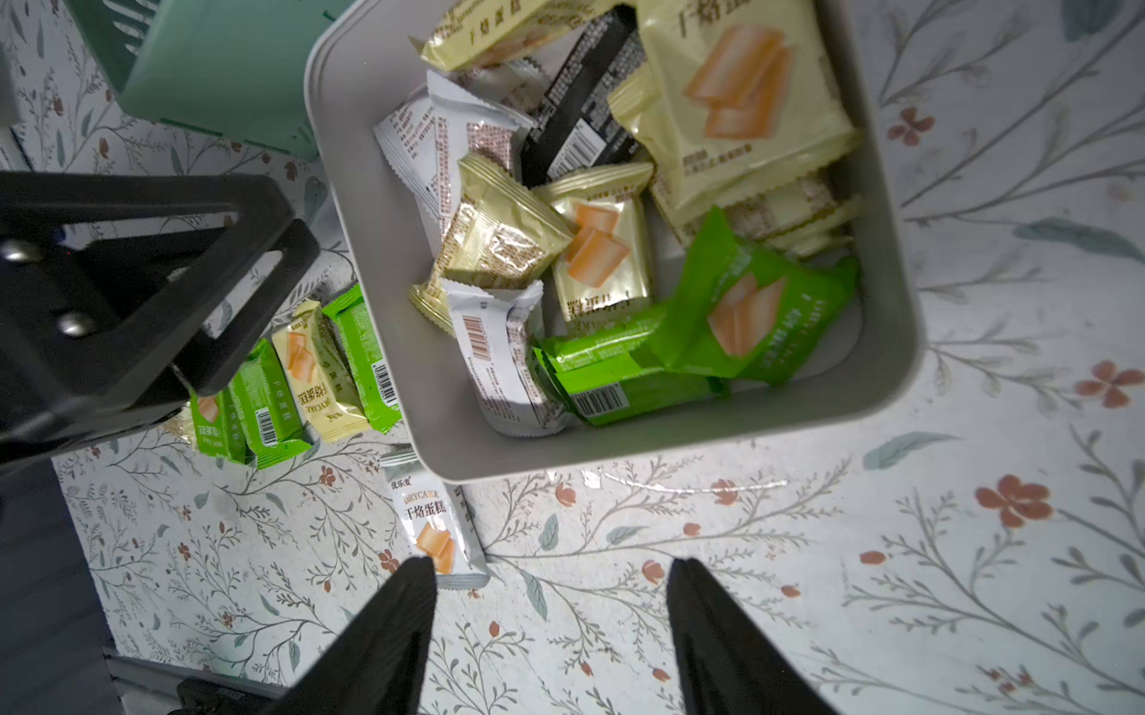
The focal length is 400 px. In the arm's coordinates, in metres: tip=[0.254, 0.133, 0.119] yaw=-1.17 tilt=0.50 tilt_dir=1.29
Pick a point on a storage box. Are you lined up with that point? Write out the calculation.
Storage box: at (364, 70)
Spot straight below the gripper: (647, 424)
Error right in the image ≈ -0.126 m
Error up in the image ≈ 0.154 m
Image right, in the arm's axes = (cos(yaw), sin(yaw)) = (cos(-1.17), sin(-1.17)) = (0.390, -0.921)
Image up, in the arm's axes = (-sin(yaw), cos(yaw)) = (0.921, 0.390)
Move = error right × image right + error up × image up = -0.126 × (0.390, -0.921) + 0.154 × (0.921, 0.390) = (0.093, 0.176) m
New position = tip + move = (0.254, 0.133) + (0.093, 0.176) = (0.347, 0.309) m
Length of the move = √(0.093² + 0.176²) = 0.199 m
Lined up (within 0.02 m)? 0.199 ≥ 0.02, so no
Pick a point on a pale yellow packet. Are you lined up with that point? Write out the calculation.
Pale yellow packet: at (319, 378)
Spot straight below the gripper: (647, 424)
Error right in the image ≈ -0.205 m
Error up in the image ≈ 0.008 m
Image right, in the arm's axes = (cos(yaw), sin(yaw)) = (cos(-1.17), sin(-1.17)) = (0.390, -0.921)
Image up, in the arm's axes = (-sin(yaw), cos(yaw)) = (0.921, 0.390)
Move = error right × image right + error up × image up = -0.205 × (0.390, -0.921) + 0.008 × (0.921, 0.390) = (-0.073, 0.192) m
New position = tip + move = (0.254, 0.133) + (-0.073, 0.192) = (0.181, 0.325) m
Length of the move = √((-0.073)² + 0.192²) = 0.205 m
Lined up (within 0.02 m)? 0.205 ≥ 0.02, so no
